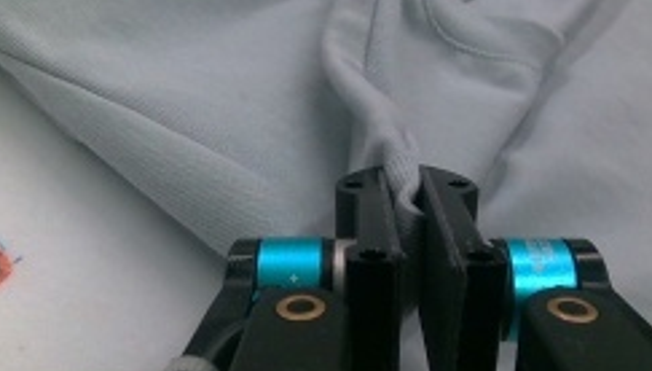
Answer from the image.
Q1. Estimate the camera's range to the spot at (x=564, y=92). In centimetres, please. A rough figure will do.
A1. It's about 19 cm away.

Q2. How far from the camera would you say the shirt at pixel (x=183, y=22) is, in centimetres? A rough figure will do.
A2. Close to 17 cm.

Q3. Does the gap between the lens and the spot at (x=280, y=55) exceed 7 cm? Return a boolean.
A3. true

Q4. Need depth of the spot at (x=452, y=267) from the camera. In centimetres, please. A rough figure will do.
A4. About 8 cm from the camera.

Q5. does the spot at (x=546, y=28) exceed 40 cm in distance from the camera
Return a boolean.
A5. false

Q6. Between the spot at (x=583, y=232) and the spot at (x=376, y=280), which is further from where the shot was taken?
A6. The spot at (x=583, y=232) is further.

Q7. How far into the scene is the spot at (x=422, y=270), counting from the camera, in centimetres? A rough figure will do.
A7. Close to 10 cm.

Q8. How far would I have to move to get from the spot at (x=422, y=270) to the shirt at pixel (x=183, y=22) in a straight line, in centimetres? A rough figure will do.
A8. Around 11 cm.

